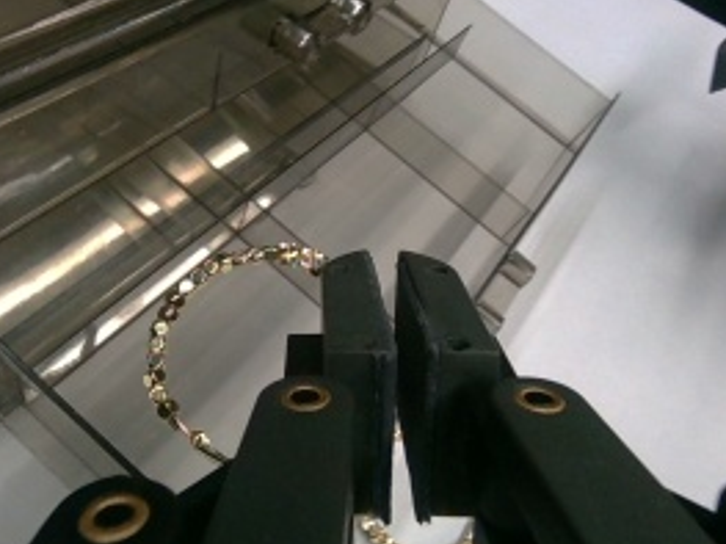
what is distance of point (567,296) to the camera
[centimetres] 25.6 centimetres.
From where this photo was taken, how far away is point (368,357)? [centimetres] 7.6 centimetres.
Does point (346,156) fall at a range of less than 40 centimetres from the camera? Yes.
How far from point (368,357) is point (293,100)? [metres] 0.141 metres.
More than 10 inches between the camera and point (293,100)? No.
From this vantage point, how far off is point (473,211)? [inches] 10.5 inches.
